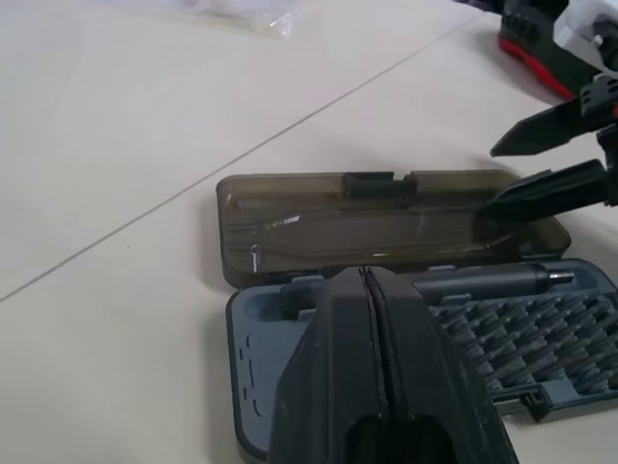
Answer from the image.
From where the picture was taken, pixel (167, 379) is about 0.180 meters away.
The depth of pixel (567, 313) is 0.206 meters.
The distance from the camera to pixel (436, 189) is 0.285 meters.
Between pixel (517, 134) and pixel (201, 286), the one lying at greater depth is pixel (517, 134).
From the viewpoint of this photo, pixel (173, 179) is 0.278 meters away.
